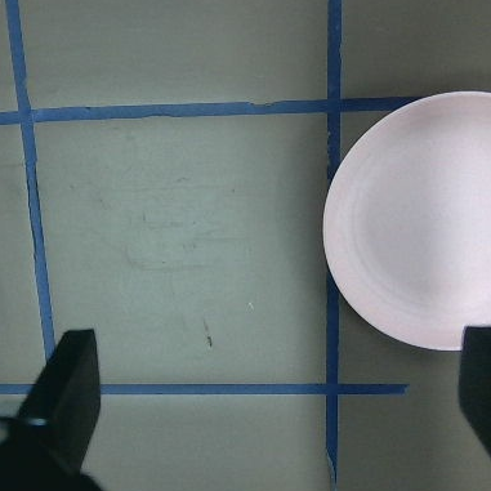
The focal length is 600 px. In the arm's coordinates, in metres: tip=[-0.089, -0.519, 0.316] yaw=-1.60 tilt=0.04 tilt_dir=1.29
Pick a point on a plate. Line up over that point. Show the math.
Plate: pixel (460, 209)
Going straight down, the gripper lands at: (275, 167)
Error right in the picture ~ 0.143 m
Error up in the picture ~ -0.033 m
Picture right, in the arm's axes = (cos(yaw), sin(yaw)) = (cos(-1.60), sin(-1.60)) = (-0.029, -1.000)
Picture up, in the arm's axes = (-sin(yaw), cos(yaw)) = (1.000, -0.029)
Move = error right * picture right + error up * picture up = 0.143 * (-0.029, -1.000) + (-0.033) * (1.000, -0.029) = (-0.037, -0.142) m
New position = tip + move = (-0.089, -0.519) + (-0.037, -0.142) = (-0.126, -0.661) m
Distance to move = sqrt((-0.037)**2 + (-0.142)**2) = 0.147 m
Lined up before the move (within 0.02 m)? 0.147 >= 0.02, so no
